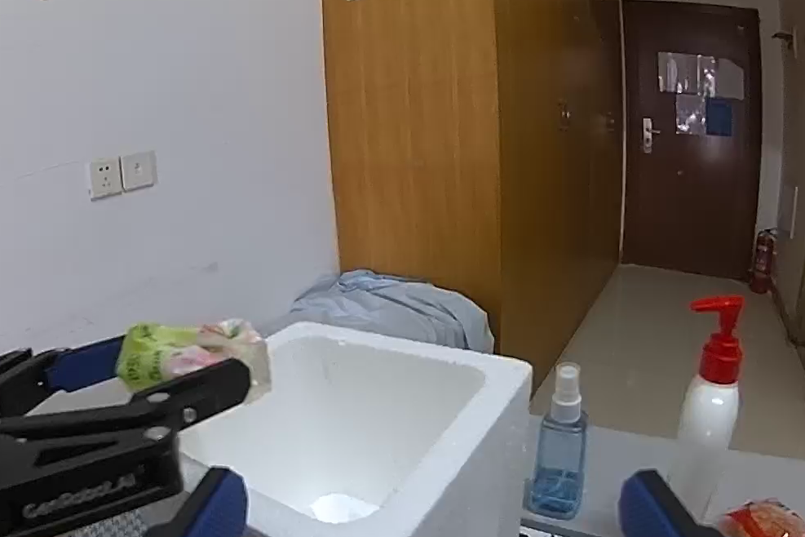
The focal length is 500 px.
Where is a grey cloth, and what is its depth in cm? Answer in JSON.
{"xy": [360, 299], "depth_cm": 151.3}
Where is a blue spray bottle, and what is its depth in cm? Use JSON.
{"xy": [560, 454], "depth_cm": 36.3}
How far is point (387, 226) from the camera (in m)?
1.560
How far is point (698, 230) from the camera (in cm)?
328.2
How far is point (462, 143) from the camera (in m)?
1.331
